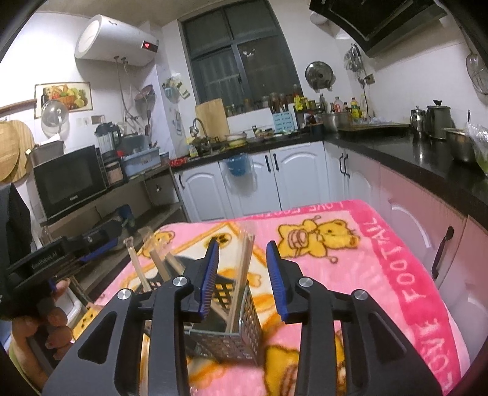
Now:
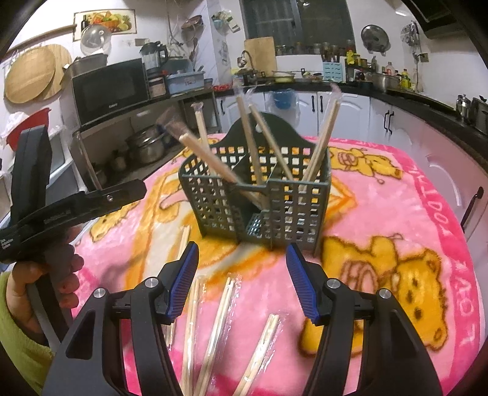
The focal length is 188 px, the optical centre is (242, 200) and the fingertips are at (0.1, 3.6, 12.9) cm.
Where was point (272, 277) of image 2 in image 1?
[221, 386]
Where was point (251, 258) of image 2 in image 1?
[203, 370]
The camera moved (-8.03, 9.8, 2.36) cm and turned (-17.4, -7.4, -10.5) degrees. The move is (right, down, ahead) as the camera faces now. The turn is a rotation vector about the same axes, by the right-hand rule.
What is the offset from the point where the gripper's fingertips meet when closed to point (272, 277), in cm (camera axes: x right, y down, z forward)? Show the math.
Match in image 1: (221, 386)
Lens distortion: too large to triangulate
Estimated depth ≈ 20.7 cm
Right of the camera ≈ 3.6 cm
Down from the camera ≈ 9.2 cm
From the fingertips = (right, down, depth) − fingertips = (3.6, 9.2, 20.7) − (0.1, 3.6, 12.9) = (3.5, 5.6, 7.8) cm
Between the fingers? no
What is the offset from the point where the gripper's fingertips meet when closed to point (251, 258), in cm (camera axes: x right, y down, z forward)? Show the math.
Match in image 1: (203, 370)
Lens distortion: too large to triangulate
Estimated depth ≈ 23.7 cm
Right of the camera ≈ 1.2 cm
Down from the camera ≈ 7.6 cm
From the fingertips = (right, down, depth) − fingertips = (1.2, 7.6, 23.7) − (0.1, 3.6, 12.9) = (1.1, 4.0, 10.8) cm
Between the fingers? no
